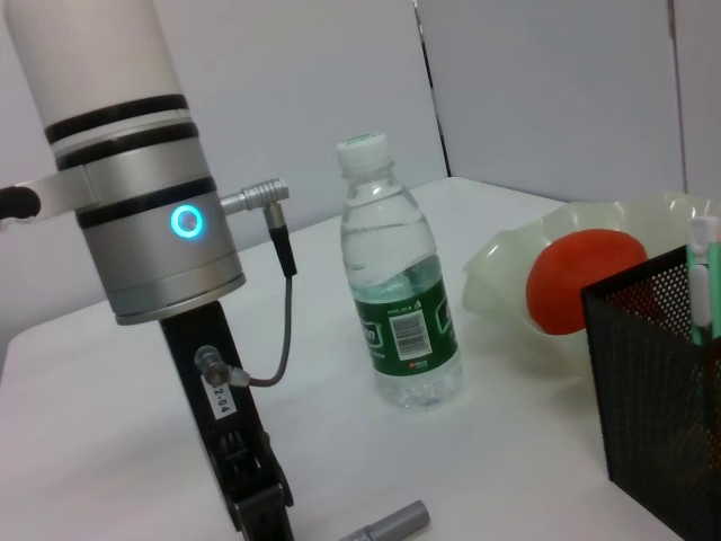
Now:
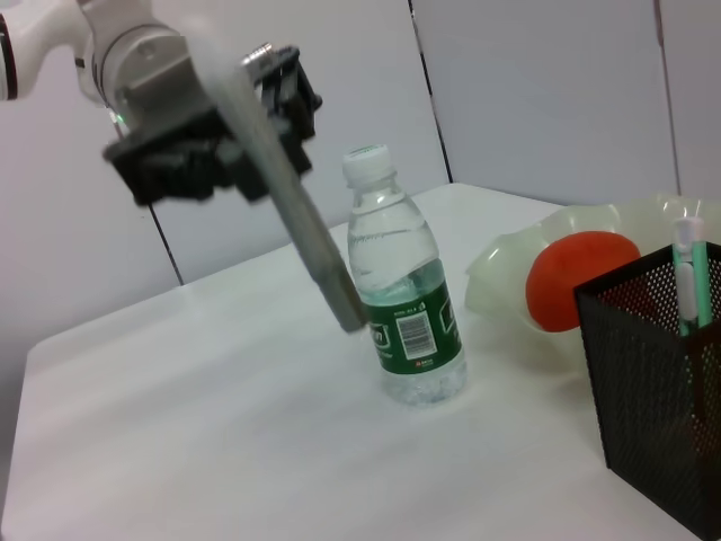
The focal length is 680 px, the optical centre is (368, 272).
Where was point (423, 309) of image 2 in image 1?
[418, 307]
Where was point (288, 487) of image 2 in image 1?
hidden
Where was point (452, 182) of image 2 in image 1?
[450, 175]
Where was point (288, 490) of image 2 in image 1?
hidden
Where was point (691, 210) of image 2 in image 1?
[699, 209]
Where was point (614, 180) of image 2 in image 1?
[619, 178]
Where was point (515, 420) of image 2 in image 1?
[512, 427]
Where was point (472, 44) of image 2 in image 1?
[475, 35]
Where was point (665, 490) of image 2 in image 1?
[672, 507]
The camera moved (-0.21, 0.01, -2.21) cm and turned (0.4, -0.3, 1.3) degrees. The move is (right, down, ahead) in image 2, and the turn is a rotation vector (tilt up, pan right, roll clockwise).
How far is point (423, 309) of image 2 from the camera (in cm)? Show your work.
Same point in image 1: (418, 307)
Lens distortion: small
Corrected for the turn = (418, 307) rotated by (-0.4, 0.3, -1.3) degrees = (422, 311)
Parallax in y = 311 - 309 = 2 px, too small to triangulate
Depth by eye: about 43.8 cm
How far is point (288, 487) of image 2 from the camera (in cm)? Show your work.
Same point in image 1: hidden, so can't triangulate
Depth by eye: about 42.9 cm
